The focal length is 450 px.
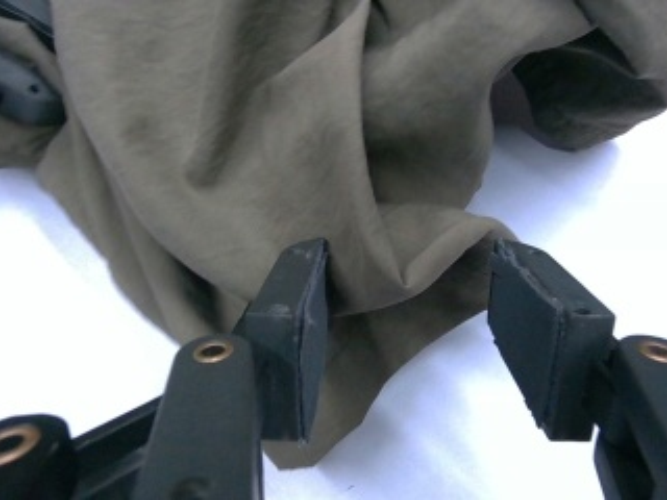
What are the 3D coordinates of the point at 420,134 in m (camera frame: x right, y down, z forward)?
(0.019, -0.026, 0.099)

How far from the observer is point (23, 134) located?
0.193 metres

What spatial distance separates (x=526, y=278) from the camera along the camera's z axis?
8.0cm

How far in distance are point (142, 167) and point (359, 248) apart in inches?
2.15

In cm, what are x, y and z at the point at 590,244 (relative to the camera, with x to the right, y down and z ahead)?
(11.0, -0.2, 18.5)

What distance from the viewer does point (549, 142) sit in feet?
0.687

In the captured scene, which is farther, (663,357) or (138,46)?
(138,46)

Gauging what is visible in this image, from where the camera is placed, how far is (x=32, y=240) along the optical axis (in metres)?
0.190

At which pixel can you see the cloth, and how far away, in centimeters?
(246, 126), 10.3 centimeters

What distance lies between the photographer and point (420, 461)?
147mm

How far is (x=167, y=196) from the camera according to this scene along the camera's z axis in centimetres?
10.8

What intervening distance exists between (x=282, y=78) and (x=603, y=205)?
0.539 feet

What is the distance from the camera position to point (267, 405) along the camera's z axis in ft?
0.237

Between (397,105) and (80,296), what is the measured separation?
144 mm

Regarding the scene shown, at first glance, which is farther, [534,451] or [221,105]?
[534,451]

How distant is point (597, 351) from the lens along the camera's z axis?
0.223ft

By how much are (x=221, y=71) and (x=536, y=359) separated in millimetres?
84
